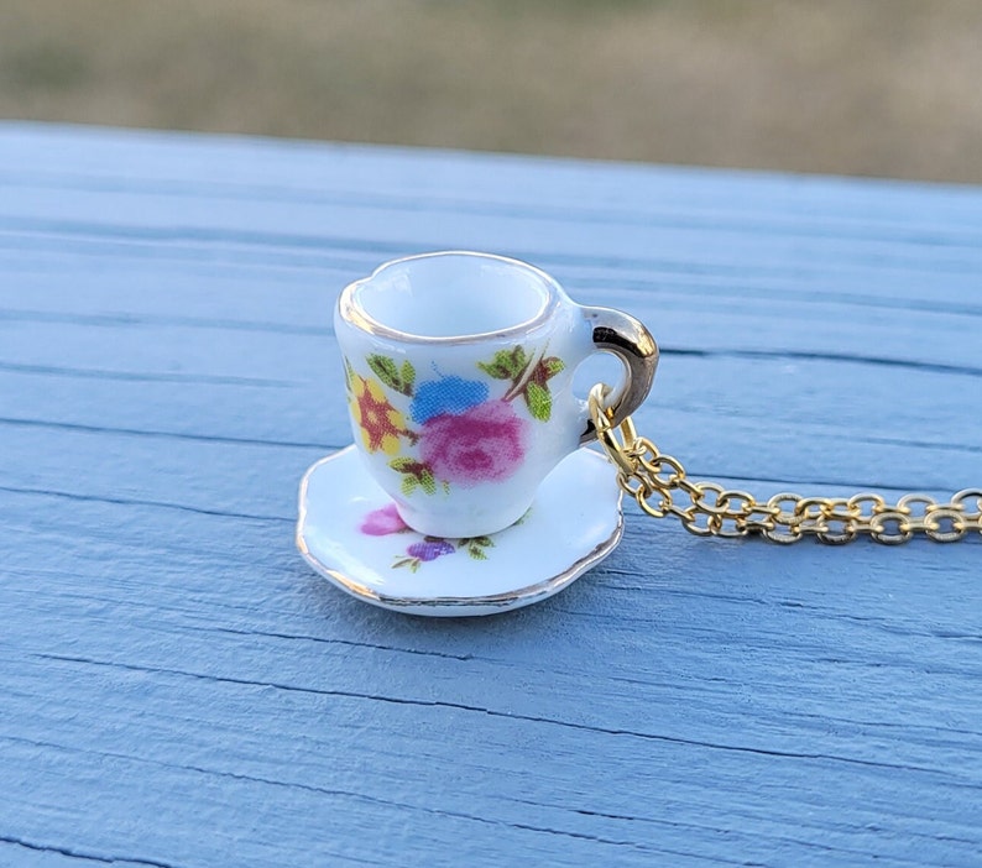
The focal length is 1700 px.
Measure the width of the teacup pendant from the image.
1: 0.9 inches
2: 1.5 inches
=> 1
Longest side of the teacup rim — how long, in inches?
=> 0.6 inches
Can u tell how long the porcelain saucer is
(Unit: inches)
=> 0.9 inches
